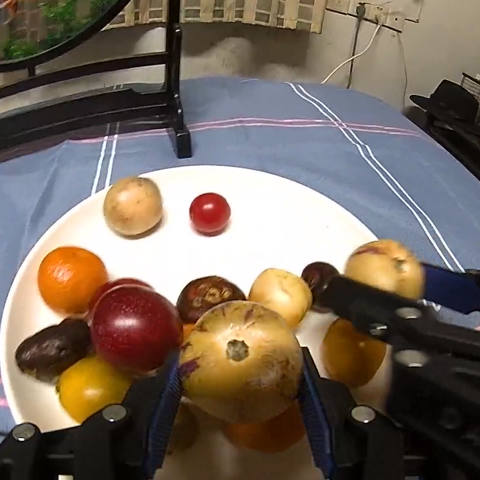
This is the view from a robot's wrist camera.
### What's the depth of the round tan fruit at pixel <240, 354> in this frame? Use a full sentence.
From the lens, the round tan fruit at pixel <240, 354> is about 0.099 m away.

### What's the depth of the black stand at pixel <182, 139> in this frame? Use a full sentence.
From the lens, the black stand at pixel <182, 139> is about 0.322 m away.

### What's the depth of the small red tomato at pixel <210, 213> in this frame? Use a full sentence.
From the lens, the small red tomato at pixel <210, 213> is about 0.224 m away.

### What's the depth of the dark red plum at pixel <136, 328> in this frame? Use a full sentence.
From the lens, the dark red plum at pixel <136, 328> is about 0.117 m away.

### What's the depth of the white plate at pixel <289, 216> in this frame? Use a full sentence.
From the lens, the white plate at pixel <289, 216> is about 0.245 m away.

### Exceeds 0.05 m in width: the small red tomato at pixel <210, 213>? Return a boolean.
false

